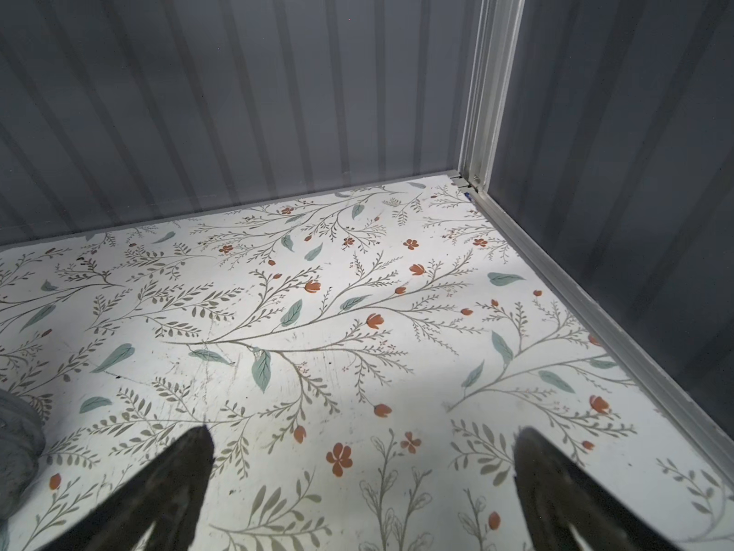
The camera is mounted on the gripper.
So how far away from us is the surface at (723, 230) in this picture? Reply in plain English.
Somewhere near 0.212 metres.

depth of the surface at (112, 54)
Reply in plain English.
It's 0.326 metres away.

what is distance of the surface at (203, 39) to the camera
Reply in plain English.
I'd say 0.335 metres.

